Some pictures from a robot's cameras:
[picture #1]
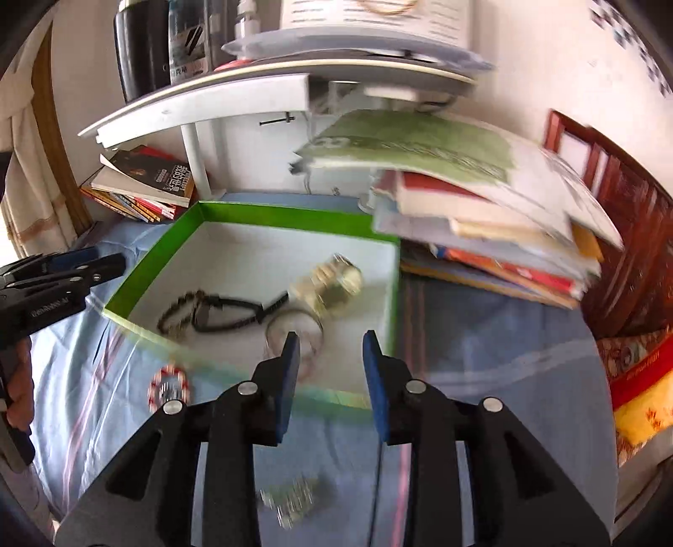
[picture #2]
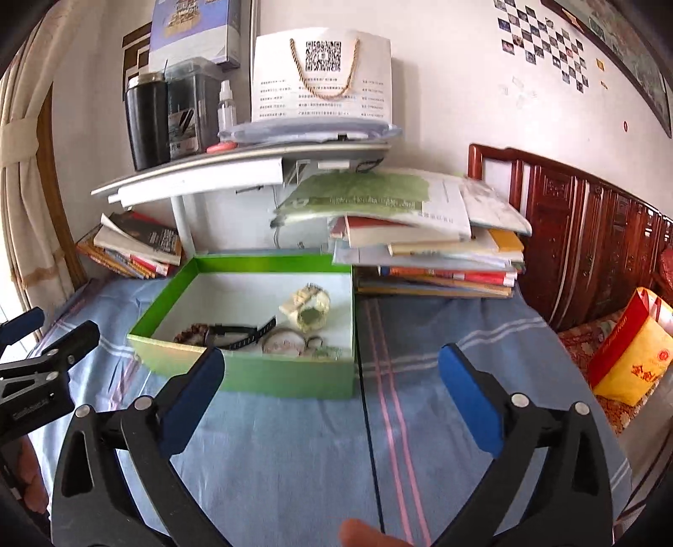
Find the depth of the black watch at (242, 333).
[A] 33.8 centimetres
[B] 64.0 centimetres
A
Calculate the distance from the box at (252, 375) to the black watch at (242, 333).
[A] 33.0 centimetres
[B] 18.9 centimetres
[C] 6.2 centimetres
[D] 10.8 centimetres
D
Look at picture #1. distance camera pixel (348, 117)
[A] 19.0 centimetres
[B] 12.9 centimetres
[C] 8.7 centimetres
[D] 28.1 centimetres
D
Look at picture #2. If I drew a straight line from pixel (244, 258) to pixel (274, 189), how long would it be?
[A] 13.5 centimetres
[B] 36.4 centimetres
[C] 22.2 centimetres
C
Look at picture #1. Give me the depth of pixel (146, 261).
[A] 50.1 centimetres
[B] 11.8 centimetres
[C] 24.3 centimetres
C
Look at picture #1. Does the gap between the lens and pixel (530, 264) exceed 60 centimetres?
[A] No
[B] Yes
A
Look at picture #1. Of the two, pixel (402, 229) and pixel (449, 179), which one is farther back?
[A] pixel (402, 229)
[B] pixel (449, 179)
A
